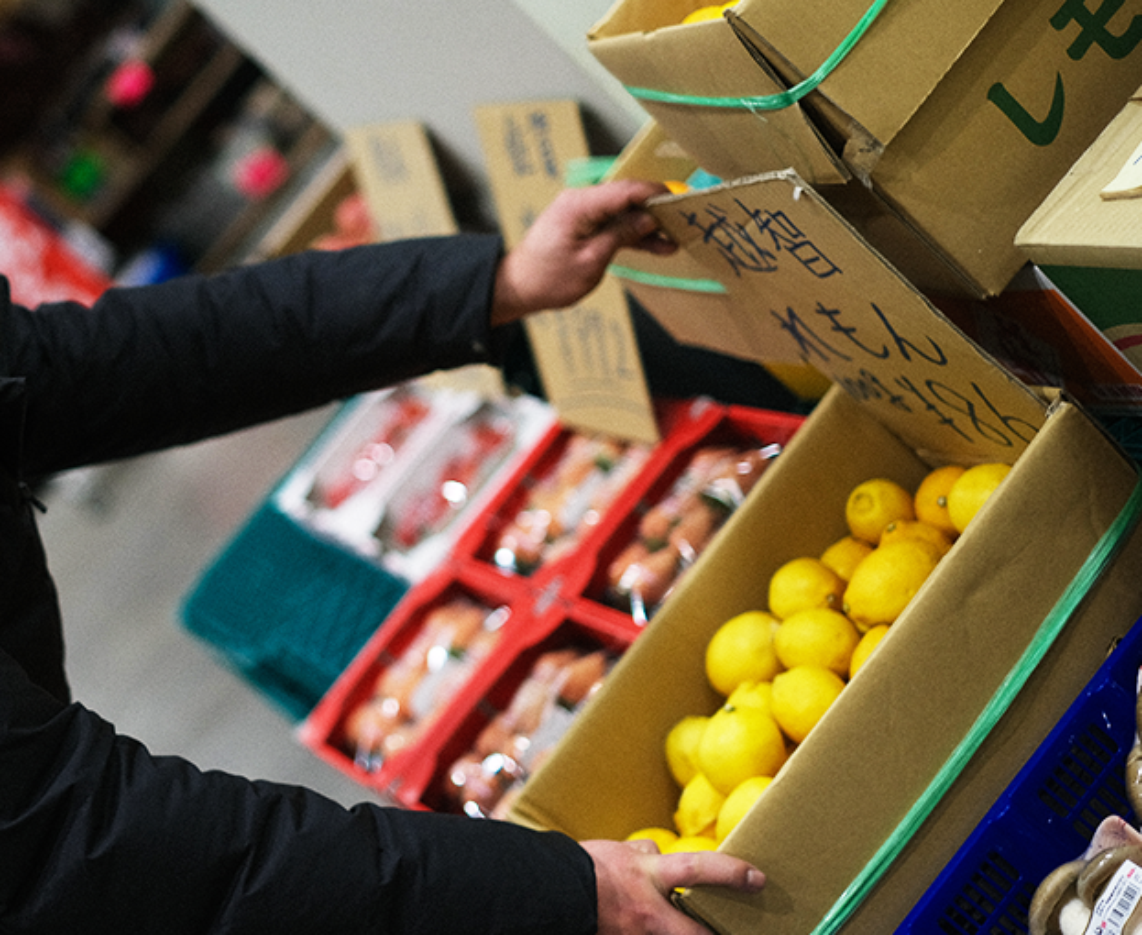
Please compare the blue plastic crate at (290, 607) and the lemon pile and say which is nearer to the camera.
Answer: the lemon pile
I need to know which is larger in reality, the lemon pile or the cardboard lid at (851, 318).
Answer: the lemon pile
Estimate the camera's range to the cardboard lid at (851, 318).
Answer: roughly 1.19 metres
